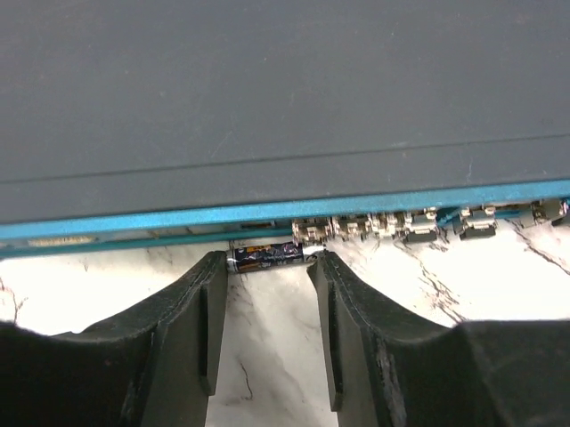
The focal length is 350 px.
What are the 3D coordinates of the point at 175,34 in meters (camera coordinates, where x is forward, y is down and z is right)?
(0.138, -0.072, -0.044)

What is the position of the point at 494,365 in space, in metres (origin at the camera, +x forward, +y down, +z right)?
(0.033, 0.014, 0.020)

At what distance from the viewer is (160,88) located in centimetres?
13.1

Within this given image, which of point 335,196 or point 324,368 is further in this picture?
point 324,368

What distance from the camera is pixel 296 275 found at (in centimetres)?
15.3

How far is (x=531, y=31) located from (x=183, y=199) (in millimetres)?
145

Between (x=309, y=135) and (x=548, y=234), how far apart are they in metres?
0.118

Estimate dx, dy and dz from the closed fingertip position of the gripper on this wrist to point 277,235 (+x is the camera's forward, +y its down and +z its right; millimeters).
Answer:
(6, -11, 2)

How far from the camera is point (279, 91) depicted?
12.9 cm

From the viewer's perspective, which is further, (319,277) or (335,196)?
(319,277)

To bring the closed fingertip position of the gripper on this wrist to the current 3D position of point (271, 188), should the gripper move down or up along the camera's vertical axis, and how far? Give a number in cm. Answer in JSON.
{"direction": "up", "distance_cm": 2.9}

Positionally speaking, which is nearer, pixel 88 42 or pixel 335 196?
pixel 335 196

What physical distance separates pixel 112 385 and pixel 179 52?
0.402 feet

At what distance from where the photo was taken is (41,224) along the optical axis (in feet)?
0.390

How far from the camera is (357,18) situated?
13.7cm

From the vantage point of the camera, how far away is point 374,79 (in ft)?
0.422

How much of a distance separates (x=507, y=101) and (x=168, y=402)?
14.2 centimetres

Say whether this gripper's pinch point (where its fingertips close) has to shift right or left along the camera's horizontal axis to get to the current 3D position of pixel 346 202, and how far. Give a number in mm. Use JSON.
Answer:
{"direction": "right", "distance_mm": 26}

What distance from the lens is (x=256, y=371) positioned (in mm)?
143

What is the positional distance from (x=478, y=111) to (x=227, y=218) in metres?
0.096

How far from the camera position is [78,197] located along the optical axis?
0.396 ft

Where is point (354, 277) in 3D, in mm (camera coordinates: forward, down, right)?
(108, 19, 20)

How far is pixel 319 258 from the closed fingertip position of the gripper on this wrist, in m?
0.020

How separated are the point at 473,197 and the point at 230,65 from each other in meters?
0.100

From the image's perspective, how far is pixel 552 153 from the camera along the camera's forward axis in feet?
0.388
